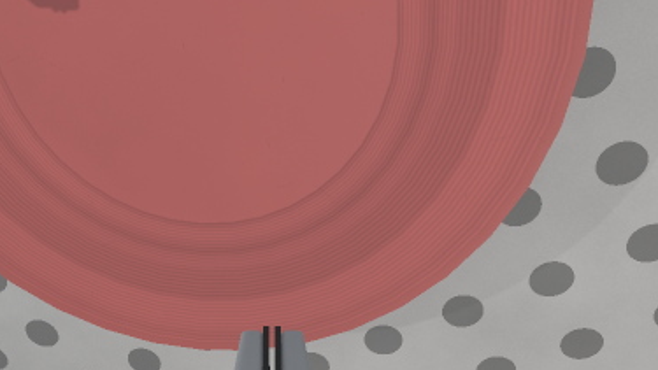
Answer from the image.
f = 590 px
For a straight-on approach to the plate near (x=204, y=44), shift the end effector 2.0 cm left and 4.3 cm up.
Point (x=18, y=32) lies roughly 13.4 cm from the fingertips.
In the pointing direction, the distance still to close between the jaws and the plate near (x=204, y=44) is 9.2 cm.
